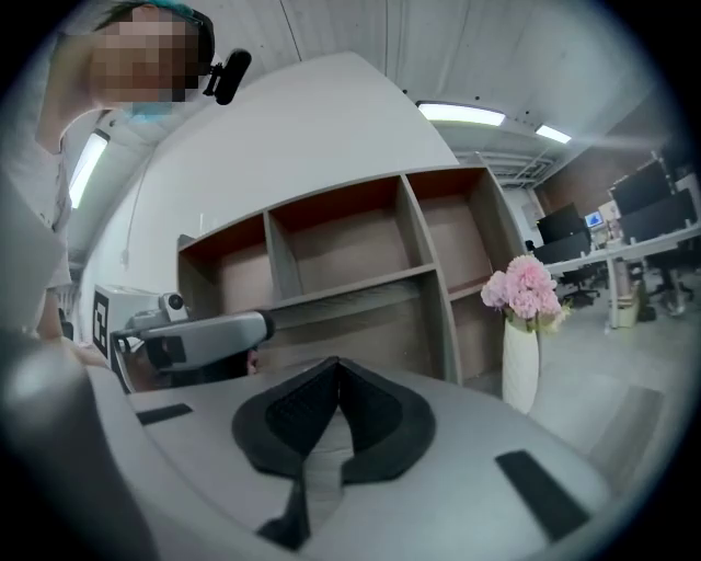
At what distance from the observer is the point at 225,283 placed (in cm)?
45.0

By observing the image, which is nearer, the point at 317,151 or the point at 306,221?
the point at 306,221

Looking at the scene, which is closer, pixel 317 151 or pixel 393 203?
pixel 393 203

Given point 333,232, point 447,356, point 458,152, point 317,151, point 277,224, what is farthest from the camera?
point 458,152

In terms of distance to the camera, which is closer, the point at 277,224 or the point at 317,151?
the point at 277,224

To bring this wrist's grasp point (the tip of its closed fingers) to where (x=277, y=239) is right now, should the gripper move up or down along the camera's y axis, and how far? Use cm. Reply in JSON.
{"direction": "up", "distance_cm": 14.4}

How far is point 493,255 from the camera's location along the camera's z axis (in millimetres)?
389

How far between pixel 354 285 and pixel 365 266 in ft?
0.50

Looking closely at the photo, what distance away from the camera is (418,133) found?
492mm

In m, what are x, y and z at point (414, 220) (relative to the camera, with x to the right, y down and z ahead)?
(0.147, -0.127, 0.326)

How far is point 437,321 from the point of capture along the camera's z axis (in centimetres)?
32.7

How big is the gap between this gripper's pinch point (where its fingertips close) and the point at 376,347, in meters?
0.33

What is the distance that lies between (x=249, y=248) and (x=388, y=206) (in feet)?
1.38

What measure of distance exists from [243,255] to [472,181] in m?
0.70

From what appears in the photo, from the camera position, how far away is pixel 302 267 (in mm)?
439

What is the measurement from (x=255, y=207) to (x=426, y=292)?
0.58 meters

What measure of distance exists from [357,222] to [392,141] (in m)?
0.38

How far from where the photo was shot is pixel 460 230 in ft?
1.35

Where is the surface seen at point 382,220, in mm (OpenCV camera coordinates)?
(102, -163, 430)

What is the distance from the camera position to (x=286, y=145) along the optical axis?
52.0cm

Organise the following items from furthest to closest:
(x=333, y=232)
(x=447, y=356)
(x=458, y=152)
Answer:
1. (x=458, y=152)
2. (x=333, y=232)
3. (x=447, y=356)

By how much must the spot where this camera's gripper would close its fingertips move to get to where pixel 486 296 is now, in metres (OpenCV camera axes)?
(0.265, -0.024, 0.141)

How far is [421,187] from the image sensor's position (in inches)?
14.48

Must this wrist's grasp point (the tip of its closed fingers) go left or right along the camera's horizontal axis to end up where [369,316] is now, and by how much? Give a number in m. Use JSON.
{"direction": "right", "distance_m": 0.068}

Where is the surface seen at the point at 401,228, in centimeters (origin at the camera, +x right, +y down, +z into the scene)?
(14.8, -13.7, 41.3)

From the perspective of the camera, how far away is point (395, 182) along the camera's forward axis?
332 millimetres

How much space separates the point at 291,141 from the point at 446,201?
603mm
